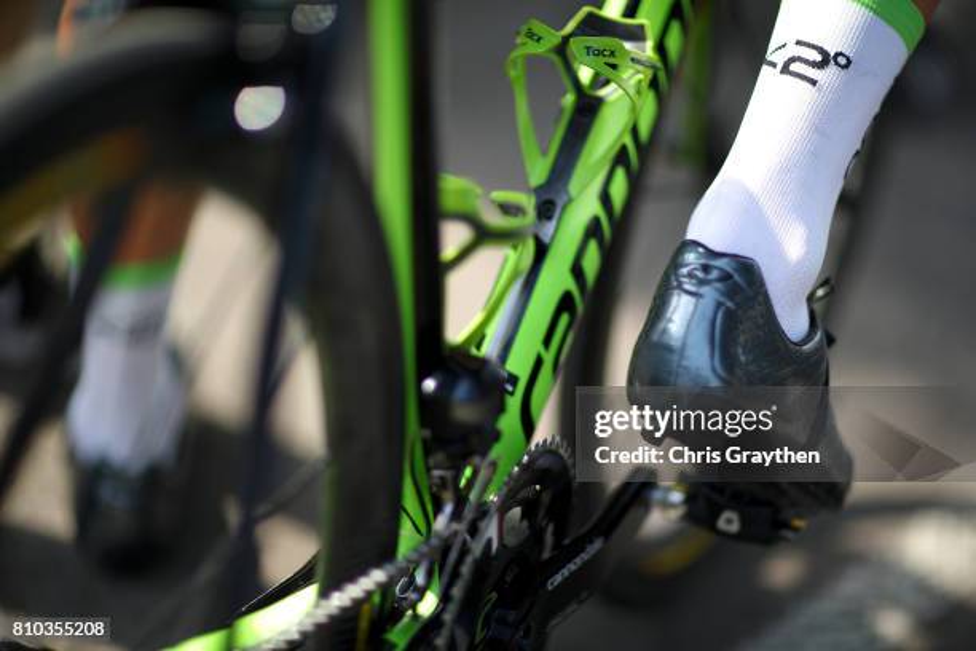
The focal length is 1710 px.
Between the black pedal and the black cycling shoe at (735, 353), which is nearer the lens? the black cycling shoe
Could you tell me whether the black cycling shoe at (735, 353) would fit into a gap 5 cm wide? no
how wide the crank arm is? 2.7 cm
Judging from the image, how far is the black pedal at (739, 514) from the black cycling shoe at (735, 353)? 18.3 cm
